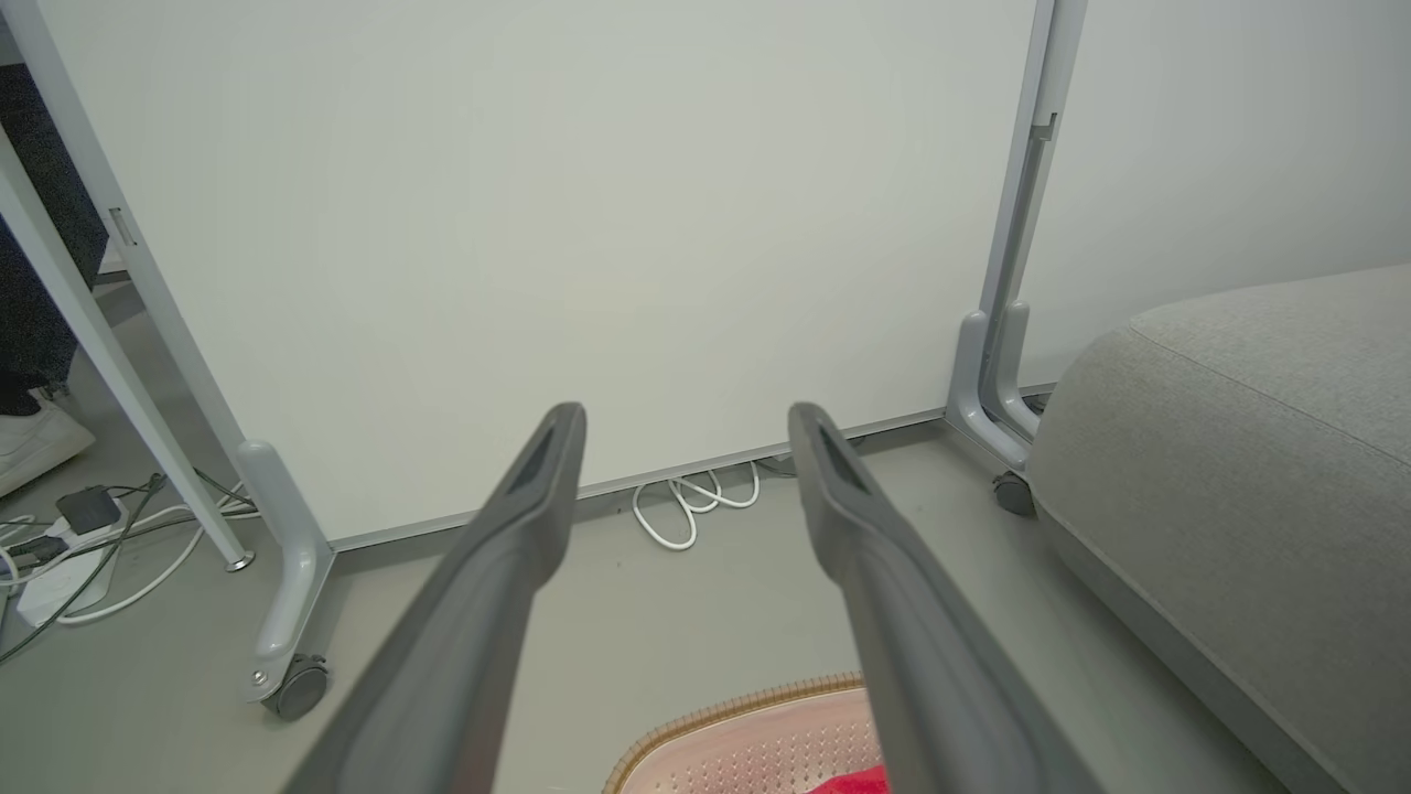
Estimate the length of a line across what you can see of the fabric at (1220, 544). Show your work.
Actual size ≈ 38.8 cm
Endpoints: (1220, 294), (1220, 715)
Size in the image = 715 - 294 = 421 px
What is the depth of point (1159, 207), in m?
0.787
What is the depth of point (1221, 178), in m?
0.789
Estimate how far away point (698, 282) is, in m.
0.649
